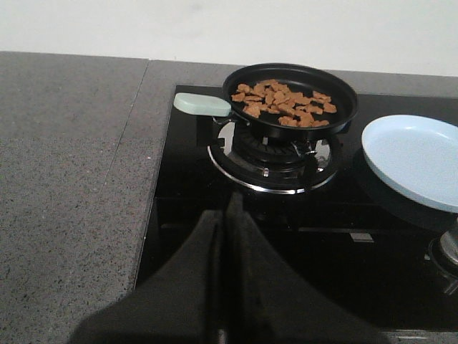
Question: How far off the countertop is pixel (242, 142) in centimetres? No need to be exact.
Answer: 4 cm.

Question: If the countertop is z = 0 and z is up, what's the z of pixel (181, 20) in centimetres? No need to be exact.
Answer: 8 cm.

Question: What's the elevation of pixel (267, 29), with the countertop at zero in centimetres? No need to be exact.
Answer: 7 cm.

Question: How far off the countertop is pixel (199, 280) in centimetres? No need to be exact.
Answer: 23 cm.

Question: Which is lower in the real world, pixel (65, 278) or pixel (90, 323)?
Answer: Pixel (65, 278).

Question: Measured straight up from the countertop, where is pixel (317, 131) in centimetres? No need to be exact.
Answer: 9 cm.

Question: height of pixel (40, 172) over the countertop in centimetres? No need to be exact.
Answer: 0 cm.

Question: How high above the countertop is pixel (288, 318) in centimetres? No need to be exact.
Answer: 24 cm.

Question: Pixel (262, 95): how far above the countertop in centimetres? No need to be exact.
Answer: 7 cm.

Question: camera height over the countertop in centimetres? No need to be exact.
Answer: 30 cm.

